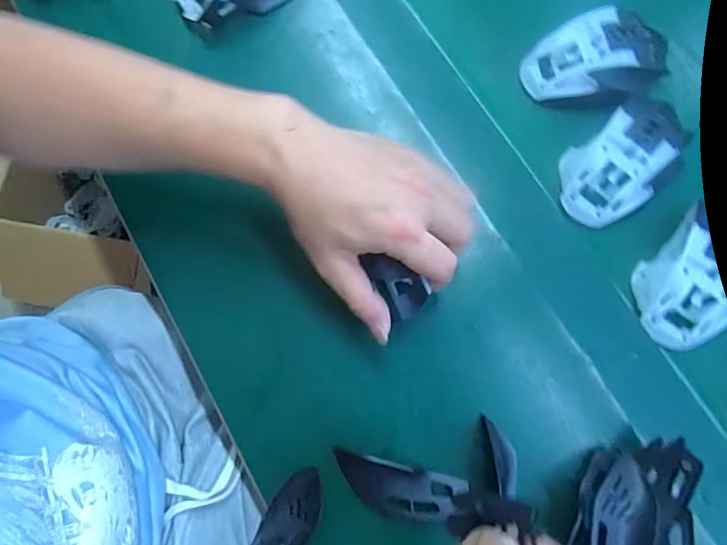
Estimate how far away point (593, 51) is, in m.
0.355
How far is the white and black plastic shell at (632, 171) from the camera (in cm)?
35.2
